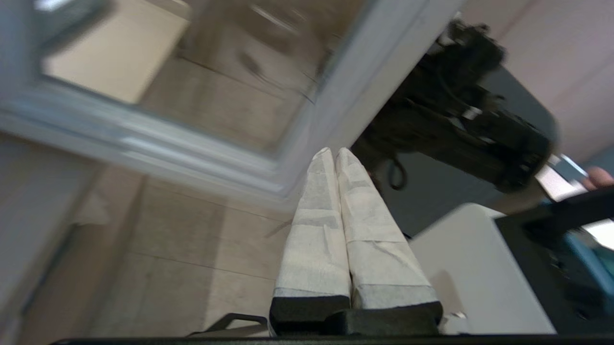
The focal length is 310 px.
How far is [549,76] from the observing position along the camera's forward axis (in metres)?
1.802

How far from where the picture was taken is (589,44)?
1.665 metres

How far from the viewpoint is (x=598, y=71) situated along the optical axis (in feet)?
5.785

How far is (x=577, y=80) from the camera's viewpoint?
1808mm

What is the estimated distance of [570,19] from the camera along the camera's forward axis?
159.6 centimetres

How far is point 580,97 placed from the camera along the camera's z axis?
6.160ft
